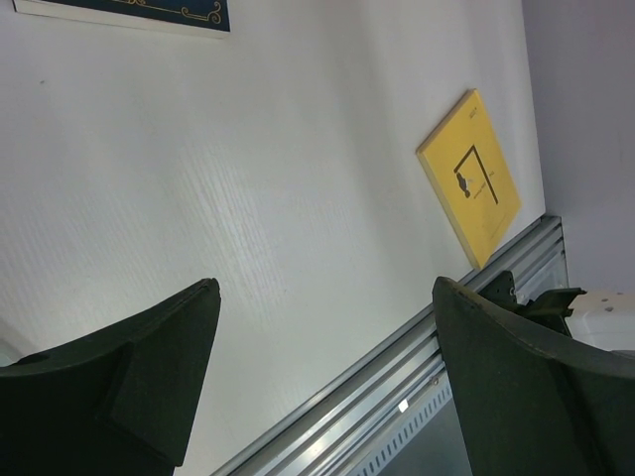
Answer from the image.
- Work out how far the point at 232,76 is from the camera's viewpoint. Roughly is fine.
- 34 centimeters
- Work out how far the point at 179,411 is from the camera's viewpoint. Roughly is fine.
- 11 centimeters
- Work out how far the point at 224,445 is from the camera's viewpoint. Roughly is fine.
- 36 centimeters
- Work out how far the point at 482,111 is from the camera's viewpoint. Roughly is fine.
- 55 centimeters
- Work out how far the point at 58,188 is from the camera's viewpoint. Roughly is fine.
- 27 centimeters
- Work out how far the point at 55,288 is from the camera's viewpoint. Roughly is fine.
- 27 centimeters
